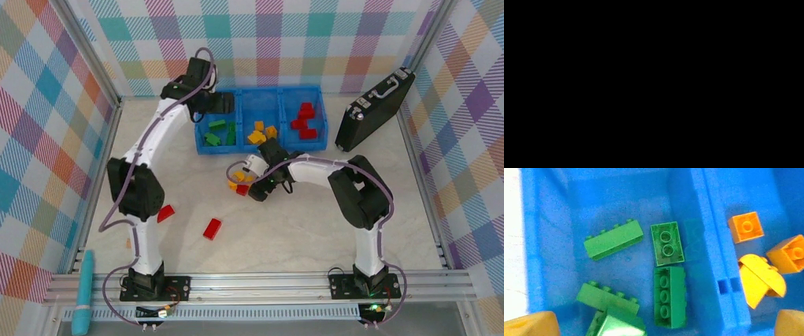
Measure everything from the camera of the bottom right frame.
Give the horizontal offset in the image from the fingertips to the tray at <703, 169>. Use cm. right 3.4
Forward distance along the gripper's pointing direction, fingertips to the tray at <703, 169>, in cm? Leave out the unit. 15.6
